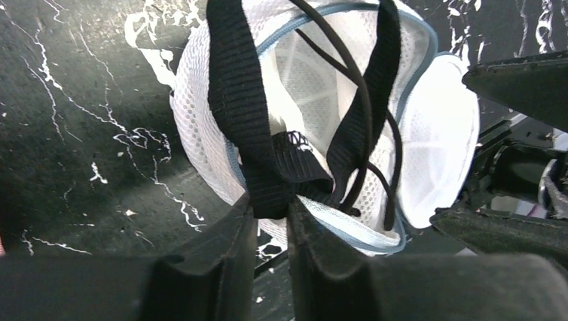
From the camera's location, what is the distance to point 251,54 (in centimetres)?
11.6

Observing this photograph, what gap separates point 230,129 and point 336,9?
7.4 centimetres

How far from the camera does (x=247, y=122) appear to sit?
12.3cm

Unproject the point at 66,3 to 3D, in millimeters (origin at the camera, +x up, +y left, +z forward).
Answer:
(93, 128, 186)

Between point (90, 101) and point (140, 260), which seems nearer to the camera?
point (140, 260)

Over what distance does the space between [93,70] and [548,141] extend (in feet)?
1.655

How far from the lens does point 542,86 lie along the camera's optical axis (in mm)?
155

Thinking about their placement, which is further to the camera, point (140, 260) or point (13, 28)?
point (13, 28)

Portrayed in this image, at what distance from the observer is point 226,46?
0.119 m

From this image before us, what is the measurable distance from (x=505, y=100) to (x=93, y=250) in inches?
10.64

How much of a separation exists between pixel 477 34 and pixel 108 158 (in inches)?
14.15

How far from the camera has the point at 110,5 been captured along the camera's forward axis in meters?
0.195

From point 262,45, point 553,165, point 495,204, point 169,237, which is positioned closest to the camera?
point 262,45

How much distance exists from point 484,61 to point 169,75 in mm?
320

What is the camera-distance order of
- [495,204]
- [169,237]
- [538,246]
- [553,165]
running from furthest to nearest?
[495,204]
[553,165]
[169,237]
[538,246]

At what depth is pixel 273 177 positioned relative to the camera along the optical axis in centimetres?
13.0

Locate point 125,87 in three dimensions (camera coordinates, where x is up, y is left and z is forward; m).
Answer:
(0.048, 0.104, 0.209)

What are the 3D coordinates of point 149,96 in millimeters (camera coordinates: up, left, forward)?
(43, 91, 216)

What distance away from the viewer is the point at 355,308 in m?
0.042

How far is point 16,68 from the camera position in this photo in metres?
0.182

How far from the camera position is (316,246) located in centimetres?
8.6

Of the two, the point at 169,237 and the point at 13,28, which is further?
the point at 169,237
